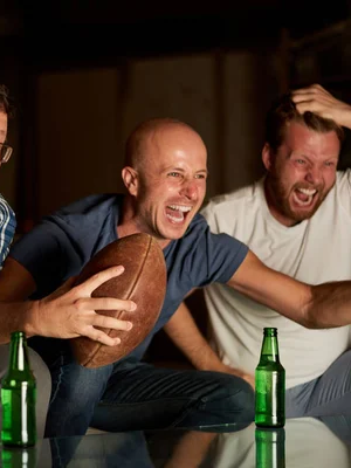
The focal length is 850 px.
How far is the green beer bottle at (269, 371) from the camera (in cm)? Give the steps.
Opposite edges: (270, 327), (269, 428)
Physical size ≈ 21.5 cm
Size in pixels = √((270 - 269)² + (428 - 327)²) = 101 px
Distance from the camera = focal length · physical size / size in pixels = 850 · 21.5 / 101 = 180.9 cm
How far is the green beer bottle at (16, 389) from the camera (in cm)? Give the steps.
Opposite edges: (18, 331), (18, 447)
Physical size ≈ 21.2 cm
Size in pixels = 447 - 331 = 116 px
Distance from the camera = focal length · physical size / size in pixels = 850 · 21.2 / 116 = 155.3 cm
